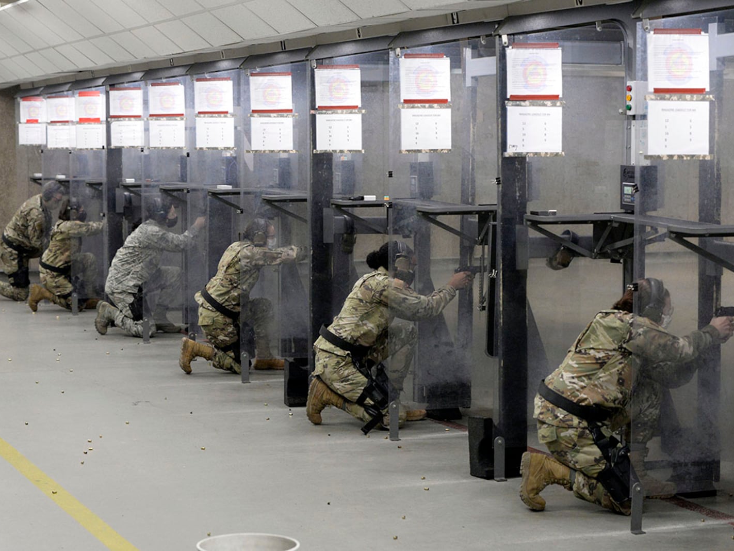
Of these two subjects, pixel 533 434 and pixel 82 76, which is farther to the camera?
pixel 82 76

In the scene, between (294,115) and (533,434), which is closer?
(533,434)

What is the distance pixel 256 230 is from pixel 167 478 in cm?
321

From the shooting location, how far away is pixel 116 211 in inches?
491

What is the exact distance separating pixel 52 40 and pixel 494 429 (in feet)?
25.0

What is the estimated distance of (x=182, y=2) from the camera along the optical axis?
8777mm

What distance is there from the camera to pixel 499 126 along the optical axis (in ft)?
20.1

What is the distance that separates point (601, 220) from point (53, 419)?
397 centimetres

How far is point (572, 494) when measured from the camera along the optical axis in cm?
589

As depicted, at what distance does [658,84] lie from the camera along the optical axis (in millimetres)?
5051

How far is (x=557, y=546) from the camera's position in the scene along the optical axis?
16.4 ft

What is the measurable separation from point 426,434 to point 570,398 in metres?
1.94

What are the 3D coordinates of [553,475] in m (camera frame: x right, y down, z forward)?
(0.90, 0.96, 5.55)

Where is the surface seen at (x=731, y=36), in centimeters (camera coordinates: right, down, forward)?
(160, -105, 507)

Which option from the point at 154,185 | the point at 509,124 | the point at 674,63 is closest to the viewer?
the point at 674,63

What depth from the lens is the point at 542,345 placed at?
652 centimetres

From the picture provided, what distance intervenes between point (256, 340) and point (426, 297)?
8.44 ft

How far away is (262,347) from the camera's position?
31.1 ft

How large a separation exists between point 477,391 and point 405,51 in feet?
7.29

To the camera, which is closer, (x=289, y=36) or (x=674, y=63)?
(x=674, y=63)

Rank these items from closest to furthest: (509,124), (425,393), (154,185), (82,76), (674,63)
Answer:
(674,63) → (509,124) → (425,393) → (154,185) → (82,76)

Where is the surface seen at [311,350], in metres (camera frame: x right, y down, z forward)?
(-0.39, 0.53, 8.23)

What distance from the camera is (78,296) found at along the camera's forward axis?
44.1 ft
